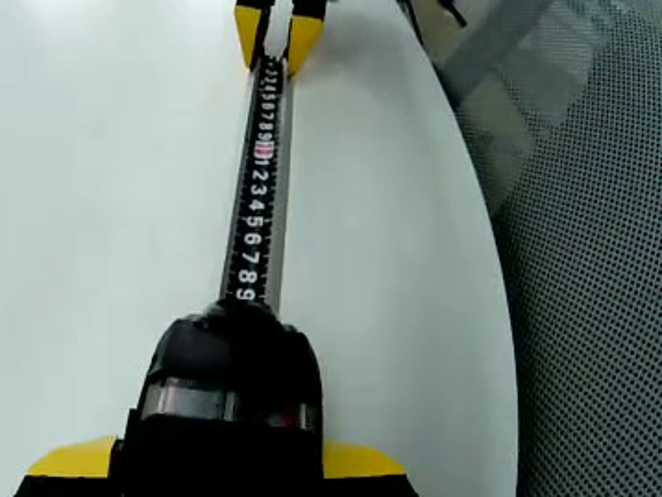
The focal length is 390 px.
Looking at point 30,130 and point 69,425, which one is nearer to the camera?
point 69,425

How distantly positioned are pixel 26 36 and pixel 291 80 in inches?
11.26

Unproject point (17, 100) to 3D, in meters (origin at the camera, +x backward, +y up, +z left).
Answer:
(-0.216, 0.119, 0.233)

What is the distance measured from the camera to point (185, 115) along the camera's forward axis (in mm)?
234

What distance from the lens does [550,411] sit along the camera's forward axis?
187 millimetres

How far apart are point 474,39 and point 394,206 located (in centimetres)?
20.7

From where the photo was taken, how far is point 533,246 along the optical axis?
0.790ft

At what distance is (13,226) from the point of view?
6.50 inches

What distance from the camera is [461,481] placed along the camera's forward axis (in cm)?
15.5

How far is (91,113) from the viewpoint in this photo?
221 millimetres

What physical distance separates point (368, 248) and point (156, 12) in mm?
316

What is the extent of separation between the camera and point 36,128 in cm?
20.4

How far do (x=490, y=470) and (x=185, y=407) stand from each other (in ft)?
0.530

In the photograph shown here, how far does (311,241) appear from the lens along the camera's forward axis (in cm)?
20.3

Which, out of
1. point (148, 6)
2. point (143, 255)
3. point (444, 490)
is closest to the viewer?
point (444, 490)

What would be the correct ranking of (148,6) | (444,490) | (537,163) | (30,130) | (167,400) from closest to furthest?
(167,400) → (444,490) → (30,130) → (537,163) → (148,6)

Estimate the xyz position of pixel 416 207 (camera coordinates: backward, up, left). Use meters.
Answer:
(-0.232, 0.024, -0.052)

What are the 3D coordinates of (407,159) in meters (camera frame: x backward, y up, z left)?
(-0.254, 0.058, -0.052)

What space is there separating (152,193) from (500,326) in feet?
0.674

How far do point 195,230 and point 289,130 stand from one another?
9.4 cm

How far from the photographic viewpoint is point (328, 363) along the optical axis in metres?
0.171

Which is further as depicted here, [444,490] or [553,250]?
[553,250]

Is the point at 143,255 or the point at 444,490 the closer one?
the point at 444,490
